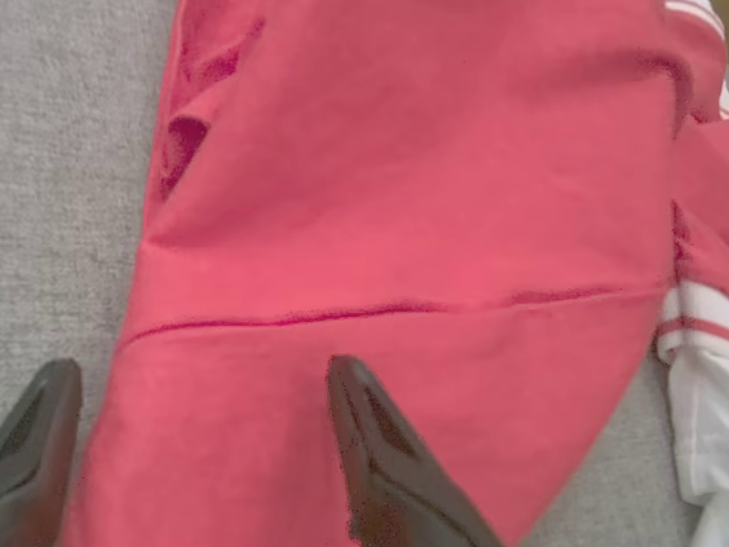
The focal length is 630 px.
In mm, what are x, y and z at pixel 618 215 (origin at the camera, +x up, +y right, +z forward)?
(13, 57, 166)

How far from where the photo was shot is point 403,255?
142 mm

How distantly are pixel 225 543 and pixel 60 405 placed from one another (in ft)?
0.12

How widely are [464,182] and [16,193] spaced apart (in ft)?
0.32

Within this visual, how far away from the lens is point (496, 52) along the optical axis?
6.59 inches

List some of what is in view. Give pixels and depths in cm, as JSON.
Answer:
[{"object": "red cloth", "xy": [406, 155], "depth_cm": 15.1}]

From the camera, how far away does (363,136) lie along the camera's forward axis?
144 millimetres

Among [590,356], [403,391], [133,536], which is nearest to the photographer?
[133,536]

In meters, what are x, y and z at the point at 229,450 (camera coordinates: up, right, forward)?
(-0.031, -0.023, 0.108)

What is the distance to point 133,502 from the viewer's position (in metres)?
0.09

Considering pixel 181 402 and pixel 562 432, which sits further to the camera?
pixel 562 432

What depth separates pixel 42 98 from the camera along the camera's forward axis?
0.13 metres

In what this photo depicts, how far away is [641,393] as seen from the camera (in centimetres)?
21.5

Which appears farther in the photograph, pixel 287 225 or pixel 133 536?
pixel 287 225

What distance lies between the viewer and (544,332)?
0.490 ft

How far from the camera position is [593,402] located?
0.497 feet

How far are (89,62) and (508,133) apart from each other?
0.10m

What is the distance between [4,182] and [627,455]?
0.18 m
